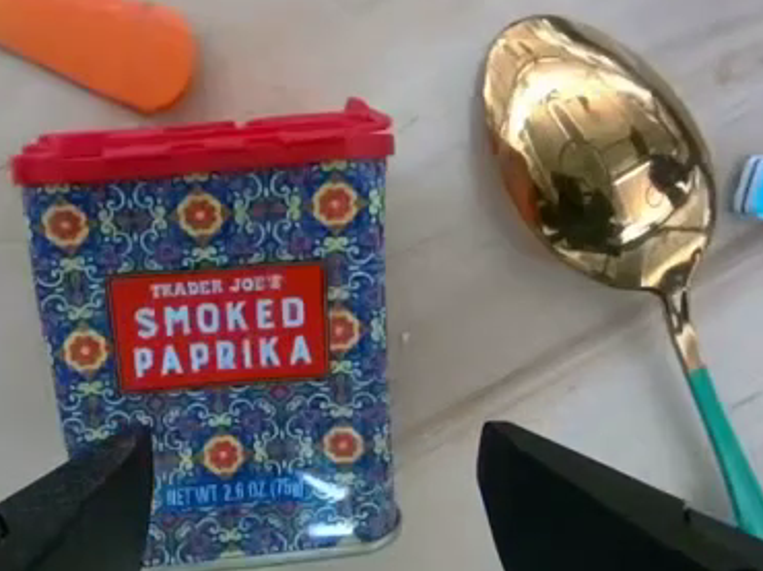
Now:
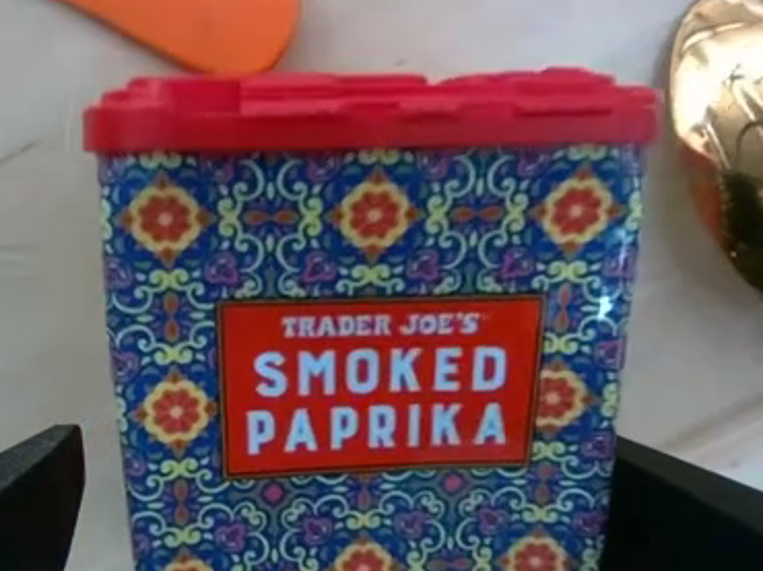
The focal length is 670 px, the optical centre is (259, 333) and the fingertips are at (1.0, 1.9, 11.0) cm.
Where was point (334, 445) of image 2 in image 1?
[194, 369]
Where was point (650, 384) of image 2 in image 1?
[494, 325]
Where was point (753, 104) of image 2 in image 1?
[564, 118]
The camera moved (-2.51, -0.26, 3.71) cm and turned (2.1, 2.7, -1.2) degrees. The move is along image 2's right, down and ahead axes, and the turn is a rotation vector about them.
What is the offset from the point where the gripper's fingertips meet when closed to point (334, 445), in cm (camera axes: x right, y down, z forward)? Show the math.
Same point in image 1: (194, 369)
Lens distortion: small
With the camera's turn undone = (194, 369) rotated by (-2.1, -2.7, 1.2) degrees = (161, 392)
Disparity in x = 161 - 334 = -173 px
Pixels from centre = 161 - 259 = -98 px
Depth = (focal length * move right - pixels from centre * move ahead) / disparity = (670 * (-2.51) - (-98) * 3.71) / (-173) = (-1681.7 - (-363.58)) / (-173) = -1318.12 / (-173) = 7.6 cm
Right of the camera = (x - centre x) * depth / focal length = (334 - 259) * 7.6 / 670 = 0.9 cm
Down from the camera = (y - centre y) * depth / focal length = (445 - 333) * 7.6 / 670 = 1.3 cm
Offset = (right, down, depth) - fingertips = (0.9, 1.3, 7.6) - (1.0, 1.9, 11.0) = (-0.1, -0.6, -3.4) cm
Between the fingers? maybe
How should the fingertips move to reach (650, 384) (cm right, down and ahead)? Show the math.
Same point in image 1: (494, 325)
Lens distortion: small
With the camera's turn undone = (494, 325) rotated by (-2.1, -2.7, 1.2) degrees = (459, 354)
Disparity in x = 459 - 650 = -191 px
Pixels from centre = 459 - 259 = 200 px
Depth = (focal length * move right - pixels from centre * move ahead) / disparity = (670 * (-2.51) - 200 * 3.71) / (-191) = (-1681.7 - 742) / (-191) = -2423.7 / (-191) = 12.7 cm
Right of the camera = (x - centre x) * depth / focal length = (650 - 259) * 12.7 / 670 = 7.4 cm
Down from the camera = (y - centre y) * depth / focal length = (384 - 333) * 12.7 / 670 = 1.0 cm
Offset = (right, down, depth) - fingertips = (7.4, 1.0, 12.7) - (1.0, 1.9, 11.0) = (6.4, -0.9, 1.7) cm
Between the fingers? no
